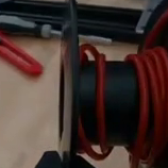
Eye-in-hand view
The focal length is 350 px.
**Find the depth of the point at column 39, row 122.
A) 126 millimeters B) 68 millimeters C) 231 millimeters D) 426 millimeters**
D) 426 millimeters

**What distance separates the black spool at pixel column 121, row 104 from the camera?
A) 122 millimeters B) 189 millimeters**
A) 122 millimeters

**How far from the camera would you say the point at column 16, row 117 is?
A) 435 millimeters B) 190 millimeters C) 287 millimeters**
A) 435 millimeters

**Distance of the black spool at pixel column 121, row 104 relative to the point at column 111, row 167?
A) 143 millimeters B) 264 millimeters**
B) 264 millimeters

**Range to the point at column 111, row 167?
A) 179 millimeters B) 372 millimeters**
B) 372 millimeters

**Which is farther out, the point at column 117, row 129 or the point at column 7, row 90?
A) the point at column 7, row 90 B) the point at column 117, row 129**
A) the point at column 7, row 90

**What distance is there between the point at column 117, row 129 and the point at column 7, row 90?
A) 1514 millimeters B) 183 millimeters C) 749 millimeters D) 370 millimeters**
D) 370 millimeters

